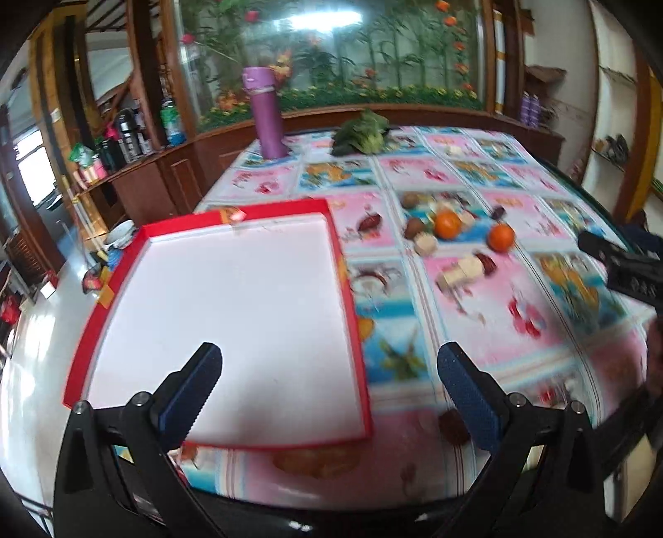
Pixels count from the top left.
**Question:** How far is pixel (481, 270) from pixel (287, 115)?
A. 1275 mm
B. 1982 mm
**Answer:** A

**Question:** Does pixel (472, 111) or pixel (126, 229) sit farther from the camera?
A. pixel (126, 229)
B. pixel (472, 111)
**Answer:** A

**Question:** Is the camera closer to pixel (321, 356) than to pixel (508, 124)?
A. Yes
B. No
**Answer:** A

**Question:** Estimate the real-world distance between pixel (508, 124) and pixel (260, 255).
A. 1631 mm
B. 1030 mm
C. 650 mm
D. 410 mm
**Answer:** A

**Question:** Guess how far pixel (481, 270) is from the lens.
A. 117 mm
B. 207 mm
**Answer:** B

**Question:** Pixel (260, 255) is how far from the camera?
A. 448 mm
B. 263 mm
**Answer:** B

